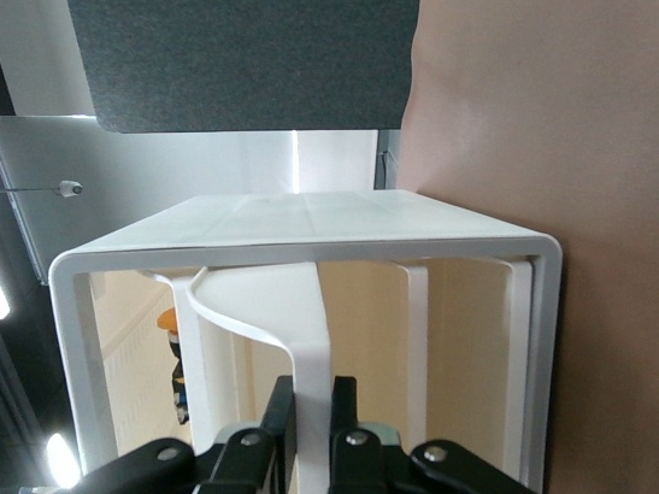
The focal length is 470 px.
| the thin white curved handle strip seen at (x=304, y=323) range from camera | 173 mm. |
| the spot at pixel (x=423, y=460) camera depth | 109 mm. |
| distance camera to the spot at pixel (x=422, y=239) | 270 mm. |
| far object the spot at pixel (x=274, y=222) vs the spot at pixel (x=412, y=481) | The spot at pixel (x=274, y=222). |
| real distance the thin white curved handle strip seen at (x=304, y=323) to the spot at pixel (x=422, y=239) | 120 mm. |
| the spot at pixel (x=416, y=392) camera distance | 295 mm. |
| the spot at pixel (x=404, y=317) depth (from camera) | 297 mm. |
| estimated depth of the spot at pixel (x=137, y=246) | 266 mm. |
